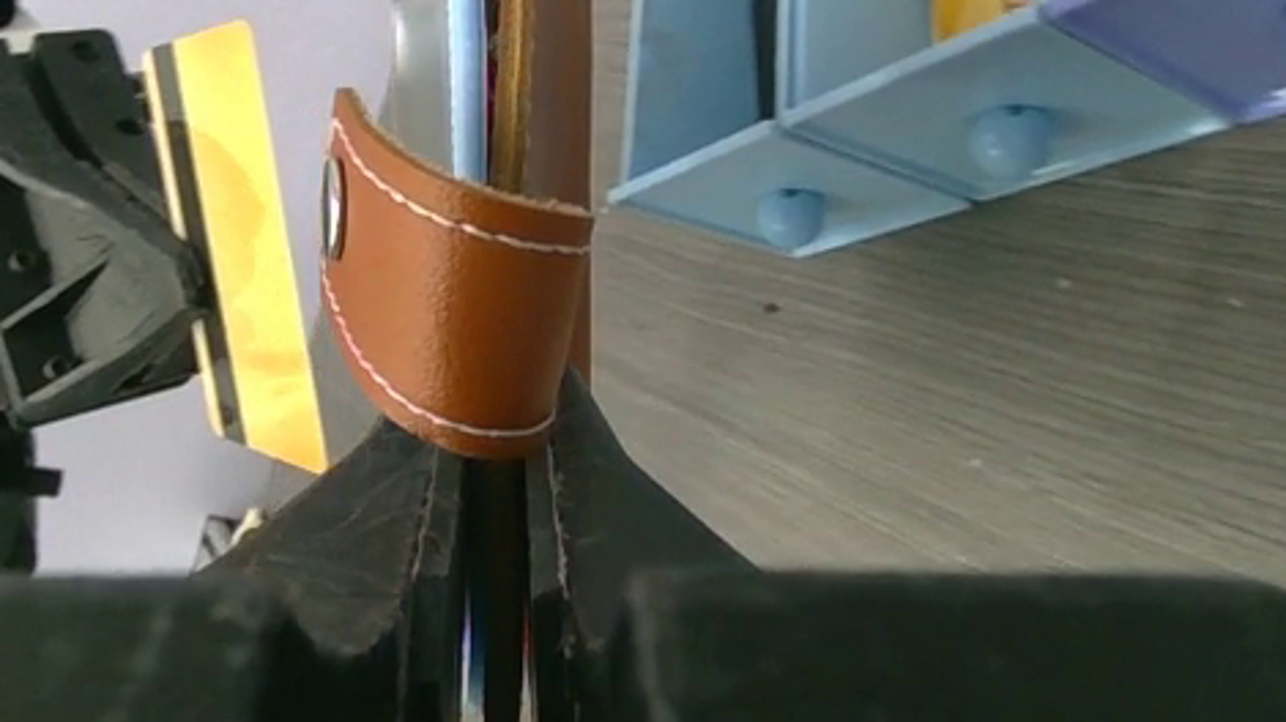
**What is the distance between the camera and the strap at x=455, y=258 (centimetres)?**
9.5

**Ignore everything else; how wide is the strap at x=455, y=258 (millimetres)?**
25

